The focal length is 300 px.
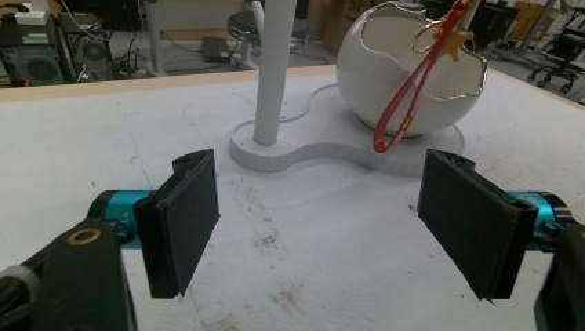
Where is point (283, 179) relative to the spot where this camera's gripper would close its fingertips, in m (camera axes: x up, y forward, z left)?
(-0.004, 0.126, 0.017)

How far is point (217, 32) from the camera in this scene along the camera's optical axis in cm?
223.1

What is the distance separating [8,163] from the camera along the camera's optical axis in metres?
0.207

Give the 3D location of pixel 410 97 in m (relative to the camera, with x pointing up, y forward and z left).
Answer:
(0.055, 0.239, -0.094)

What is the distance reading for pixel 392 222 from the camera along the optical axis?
0.221m

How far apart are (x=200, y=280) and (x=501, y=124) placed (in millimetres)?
424

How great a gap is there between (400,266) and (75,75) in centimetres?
157.7

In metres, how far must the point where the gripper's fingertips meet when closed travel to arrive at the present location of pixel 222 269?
0.091

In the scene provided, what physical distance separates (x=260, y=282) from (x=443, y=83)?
0.273m

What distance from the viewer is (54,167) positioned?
210 mm

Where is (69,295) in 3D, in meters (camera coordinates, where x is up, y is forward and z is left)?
(-0.021, 0.048, 0.036)

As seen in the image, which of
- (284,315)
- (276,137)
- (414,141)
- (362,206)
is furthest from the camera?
(414,141)

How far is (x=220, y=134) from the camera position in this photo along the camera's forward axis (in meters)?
0.275

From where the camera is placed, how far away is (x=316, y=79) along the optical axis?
1.376 ft

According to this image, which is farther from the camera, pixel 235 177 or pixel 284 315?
pixel 235 177

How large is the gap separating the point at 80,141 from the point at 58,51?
1.185m

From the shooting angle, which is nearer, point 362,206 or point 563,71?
point 362,206

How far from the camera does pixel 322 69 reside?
1.501ft

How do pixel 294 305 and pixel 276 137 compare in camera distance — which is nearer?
pixel 294 305

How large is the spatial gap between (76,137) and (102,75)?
1.397m

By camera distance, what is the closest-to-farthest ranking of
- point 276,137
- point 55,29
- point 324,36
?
point 276,137 < point 55,29 < point 324,36

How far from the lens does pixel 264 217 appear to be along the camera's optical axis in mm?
205

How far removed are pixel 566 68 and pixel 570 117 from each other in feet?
12.291

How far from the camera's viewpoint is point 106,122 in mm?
263

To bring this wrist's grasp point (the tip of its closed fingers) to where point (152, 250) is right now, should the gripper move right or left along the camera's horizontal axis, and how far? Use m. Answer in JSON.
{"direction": "left", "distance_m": 0.042}

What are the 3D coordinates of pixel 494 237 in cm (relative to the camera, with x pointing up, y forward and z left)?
(-1.7, 7.1, -4.8)

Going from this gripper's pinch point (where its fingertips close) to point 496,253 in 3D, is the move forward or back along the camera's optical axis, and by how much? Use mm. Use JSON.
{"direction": "back", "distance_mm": 43}
